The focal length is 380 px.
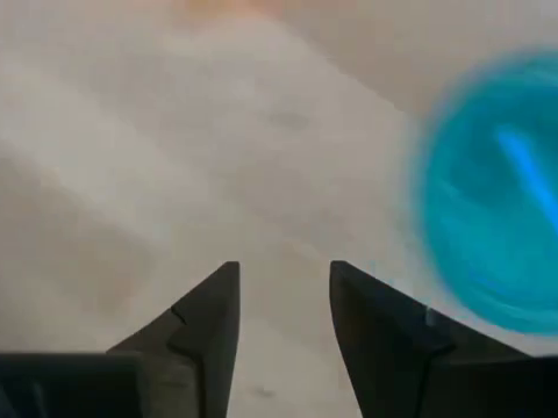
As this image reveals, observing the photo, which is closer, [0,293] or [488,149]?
[0,293]

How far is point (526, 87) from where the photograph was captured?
0.744ft

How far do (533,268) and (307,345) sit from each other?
138mm

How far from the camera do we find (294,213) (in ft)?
0.700

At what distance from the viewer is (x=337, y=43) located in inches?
8.46

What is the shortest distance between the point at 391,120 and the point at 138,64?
144 mm

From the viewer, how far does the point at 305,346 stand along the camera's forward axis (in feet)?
0.705

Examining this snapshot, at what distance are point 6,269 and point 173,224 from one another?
9.5 centimetres

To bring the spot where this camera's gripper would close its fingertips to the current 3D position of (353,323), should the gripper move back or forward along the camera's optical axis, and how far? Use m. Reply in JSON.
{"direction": "back", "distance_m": 0.021}

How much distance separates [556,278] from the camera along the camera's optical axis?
0.759ft

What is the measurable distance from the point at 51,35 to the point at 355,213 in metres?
0.194

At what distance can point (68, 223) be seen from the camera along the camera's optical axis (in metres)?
0.197

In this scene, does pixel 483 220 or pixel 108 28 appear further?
pixel 483 220

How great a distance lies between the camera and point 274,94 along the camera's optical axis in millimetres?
211

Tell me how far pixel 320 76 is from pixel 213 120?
0.213 ft

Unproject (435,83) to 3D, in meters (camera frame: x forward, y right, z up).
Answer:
(0.222, 0.088, 0.072)

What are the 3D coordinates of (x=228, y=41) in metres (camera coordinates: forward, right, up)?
(0.207, -0.028, 0.093)

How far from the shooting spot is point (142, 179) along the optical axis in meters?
0.202

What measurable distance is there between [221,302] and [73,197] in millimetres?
159

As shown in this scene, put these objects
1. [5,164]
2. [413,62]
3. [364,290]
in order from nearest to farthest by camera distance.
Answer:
[364,290] → [5,164] → [413,62]

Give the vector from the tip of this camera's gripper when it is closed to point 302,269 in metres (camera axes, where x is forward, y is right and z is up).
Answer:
(0.105, 0.012, -0.015)

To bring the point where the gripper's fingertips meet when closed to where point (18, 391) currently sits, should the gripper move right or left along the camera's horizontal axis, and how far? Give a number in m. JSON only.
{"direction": "left", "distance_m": 0.026}

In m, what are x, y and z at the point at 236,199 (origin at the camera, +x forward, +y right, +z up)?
(0.209, -0.024, 0.005)

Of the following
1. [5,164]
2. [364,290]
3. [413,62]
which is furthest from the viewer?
[413,62]

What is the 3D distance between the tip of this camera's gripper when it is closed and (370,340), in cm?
3.5

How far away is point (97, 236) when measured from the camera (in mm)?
199
